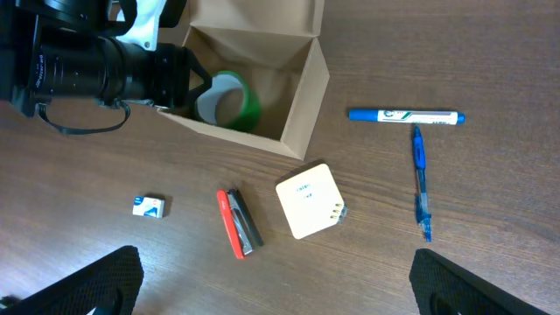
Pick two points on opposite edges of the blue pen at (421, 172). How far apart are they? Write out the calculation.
Real span ≈ 12.4 cm
Endpoints: (420, 133), (424, 233)
Apparent span = sqrt((424 - 420)^2 + (233 - 133)^2) = 100 px
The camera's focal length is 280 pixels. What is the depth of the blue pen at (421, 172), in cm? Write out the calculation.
Depth = focal length * real span / apparent span = 280 * 12.4 / 100 = 34.7 cm
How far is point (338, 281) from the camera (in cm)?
36.4
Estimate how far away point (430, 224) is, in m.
0.343
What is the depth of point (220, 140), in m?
0.465
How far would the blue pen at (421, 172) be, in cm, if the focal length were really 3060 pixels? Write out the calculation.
Depth = focal length * real span / apparent span = 3060 * 12.4 / 100 = 379.4 cm
